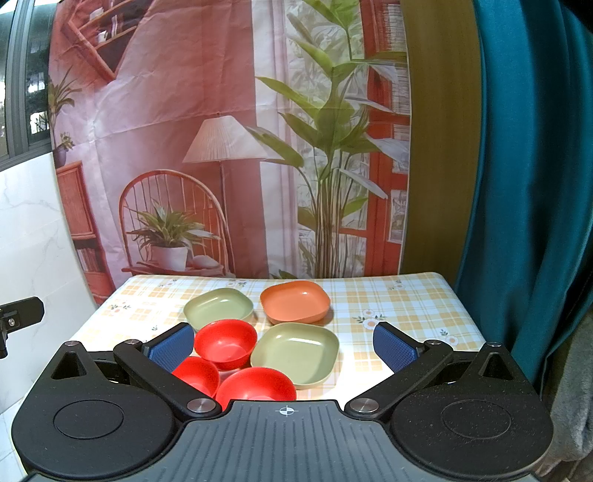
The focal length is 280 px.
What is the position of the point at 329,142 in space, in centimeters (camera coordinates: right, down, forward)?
(10.9, -28.7, 63.9)

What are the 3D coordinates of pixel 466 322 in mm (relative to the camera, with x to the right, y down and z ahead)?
(401, 141, 507)

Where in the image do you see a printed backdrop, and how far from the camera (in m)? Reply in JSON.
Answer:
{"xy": [222, 148], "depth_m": 0.679}

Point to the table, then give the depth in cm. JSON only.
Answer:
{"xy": [407, 308], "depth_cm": 58.4}

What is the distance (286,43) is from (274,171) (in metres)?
0.344

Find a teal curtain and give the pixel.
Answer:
(529, 184)

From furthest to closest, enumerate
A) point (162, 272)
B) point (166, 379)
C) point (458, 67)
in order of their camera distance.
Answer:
point (162, 272)
point (458, 67)
point (166, 379)

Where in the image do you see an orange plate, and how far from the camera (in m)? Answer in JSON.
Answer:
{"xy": [295, 300], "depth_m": 0.640}

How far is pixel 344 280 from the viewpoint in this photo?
0.723 meters

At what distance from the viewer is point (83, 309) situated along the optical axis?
3.578ft

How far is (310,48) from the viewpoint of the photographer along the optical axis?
531mm

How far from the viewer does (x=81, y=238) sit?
888 millimetres

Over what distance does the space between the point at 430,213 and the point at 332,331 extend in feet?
1.490

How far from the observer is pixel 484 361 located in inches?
2.60

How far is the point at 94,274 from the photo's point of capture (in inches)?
37.68

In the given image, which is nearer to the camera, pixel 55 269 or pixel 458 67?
pixel 458 67

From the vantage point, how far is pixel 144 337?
543mm

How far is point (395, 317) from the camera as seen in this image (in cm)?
56.1

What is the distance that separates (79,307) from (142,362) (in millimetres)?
1399

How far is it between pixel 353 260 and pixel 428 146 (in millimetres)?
388

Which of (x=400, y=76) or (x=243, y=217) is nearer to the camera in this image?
(x=400, y=76)
